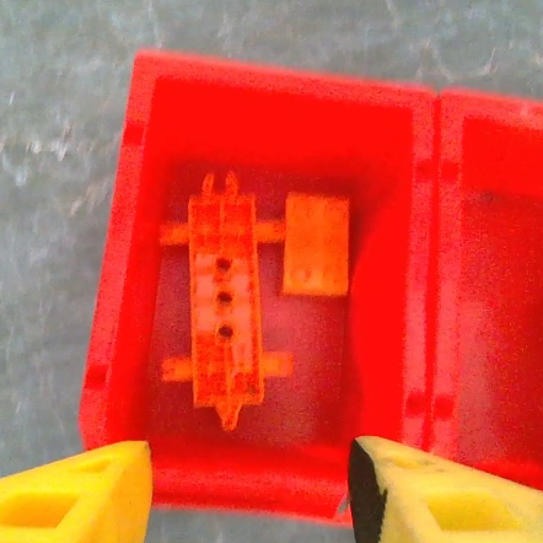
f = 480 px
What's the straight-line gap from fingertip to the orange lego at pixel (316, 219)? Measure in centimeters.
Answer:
16.5 cm.
